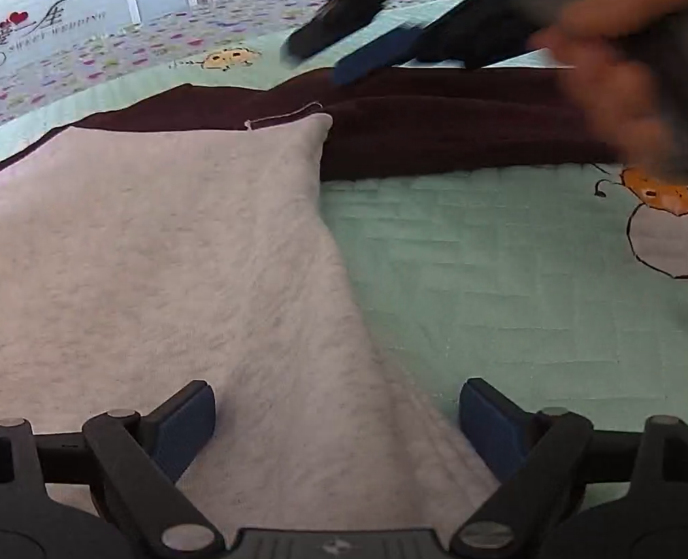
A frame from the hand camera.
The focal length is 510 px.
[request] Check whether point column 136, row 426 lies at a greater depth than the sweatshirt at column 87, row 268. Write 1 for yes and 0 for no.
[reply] 0
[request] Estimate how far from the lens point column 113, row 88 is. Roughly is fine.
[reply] About 549 mm
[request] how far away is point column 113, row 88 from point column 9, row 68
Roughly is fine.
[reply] About 1725 mm
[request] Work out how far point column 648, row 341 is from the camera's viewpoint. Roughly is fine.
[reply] About 149 mm
